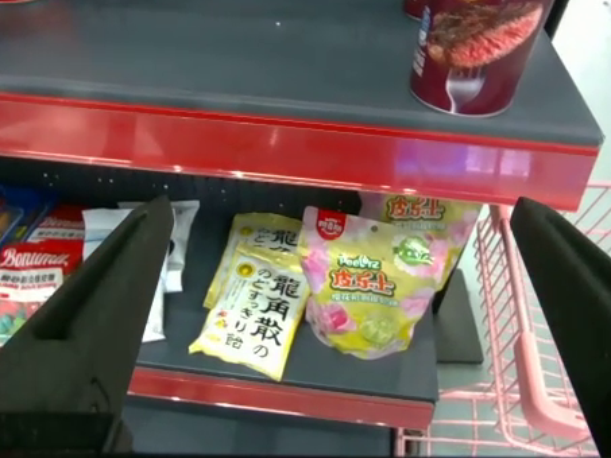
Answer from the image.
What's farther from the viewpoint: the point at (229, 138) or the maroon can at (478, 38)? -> The point at (229, 138) is further.
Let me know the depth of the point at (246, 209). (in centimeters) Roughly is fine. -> Maybe 76 centimeters.
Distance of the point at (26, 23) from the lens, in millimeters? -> Depth: 349 millimeters.
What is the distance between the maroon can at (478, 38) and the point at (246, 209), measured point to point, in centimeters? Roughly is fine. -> Best guess: 57 centimeters.
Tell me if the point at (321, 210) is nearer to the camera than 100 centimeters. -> yes
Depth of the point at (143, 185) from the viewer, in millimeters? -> Somewhere near 756 millimeters.
